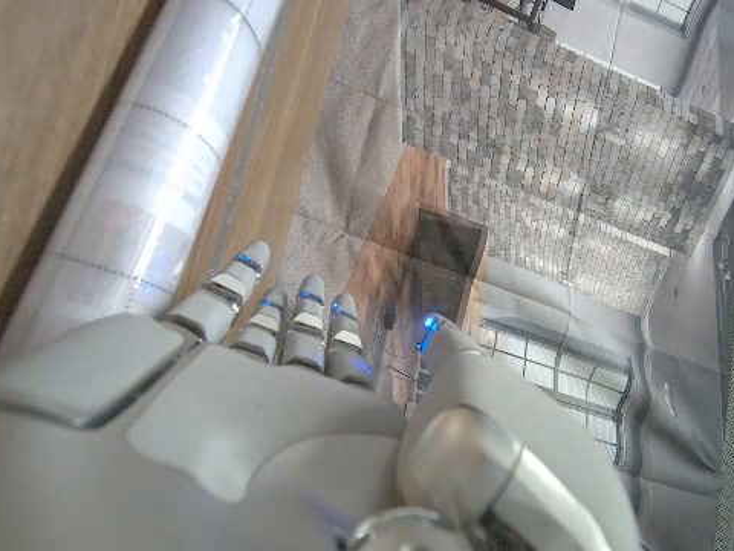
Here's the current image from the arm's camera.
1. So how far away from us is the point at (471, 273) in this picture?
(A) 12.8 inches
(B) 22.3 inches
B
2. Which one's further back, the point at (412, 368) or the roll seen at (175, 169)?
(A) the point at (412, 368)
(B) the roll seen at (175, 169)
A
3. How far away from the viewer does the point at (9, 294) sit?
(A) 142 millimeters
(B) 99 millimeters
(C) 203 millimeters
B
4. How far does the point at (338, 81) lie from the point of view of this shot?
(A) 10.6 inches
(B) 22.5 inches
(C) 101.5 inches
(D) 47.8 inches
B
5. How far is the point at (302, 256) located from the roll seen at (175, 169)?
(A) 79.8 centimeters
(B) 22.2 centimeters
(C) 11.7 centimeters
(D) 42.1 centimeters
D
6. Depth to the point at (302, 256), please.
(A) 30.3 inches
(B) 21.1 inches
B
